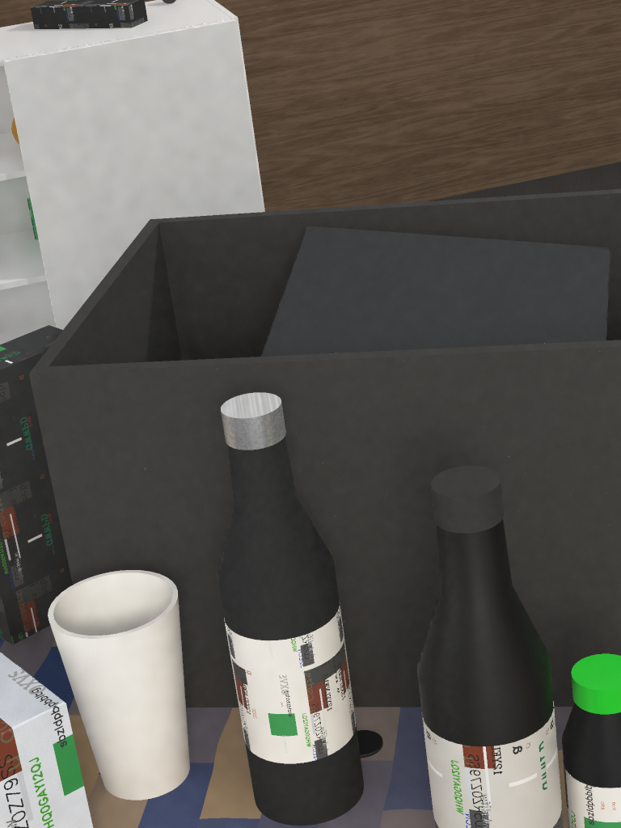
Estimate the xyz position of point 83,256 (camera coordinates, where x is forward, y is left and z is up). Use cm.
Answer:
(273.8, 36.2, 25.1)

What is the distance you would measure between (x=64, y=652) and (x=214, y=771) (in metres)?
0.117

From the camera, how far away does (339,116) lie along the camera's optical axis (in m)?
4.444

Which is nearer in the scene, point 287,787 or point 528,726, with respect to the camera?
point 528,726

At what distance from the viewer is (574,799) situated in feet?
2.629

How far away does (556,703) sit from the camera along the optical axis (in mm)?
972

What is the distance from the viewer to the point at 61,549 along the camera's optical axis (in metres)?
1.117

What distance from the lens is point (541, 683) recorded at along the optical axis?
0.755 meters

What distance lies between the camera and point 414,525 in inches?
36.95

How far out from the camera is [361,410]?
2.999 ft

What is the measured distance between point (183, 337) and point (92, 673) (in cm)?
35.2

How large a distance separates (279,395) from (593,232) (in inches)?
11.74

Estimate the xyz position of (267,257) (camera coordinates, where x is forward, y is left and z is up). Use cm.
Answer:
(115.8, 2.9, 10.6)

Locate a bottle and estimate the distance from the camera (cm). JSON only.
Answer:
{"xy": [484, 673], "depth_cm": 74.4}

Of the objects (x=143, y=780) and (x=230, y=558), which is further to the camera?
(x=143, y=780)

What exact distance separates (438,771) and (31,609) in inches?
16.26

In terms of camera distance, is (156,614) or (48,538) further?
(48,538)

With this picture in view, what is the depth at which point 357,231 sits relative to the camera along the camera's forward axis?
110.5 cm
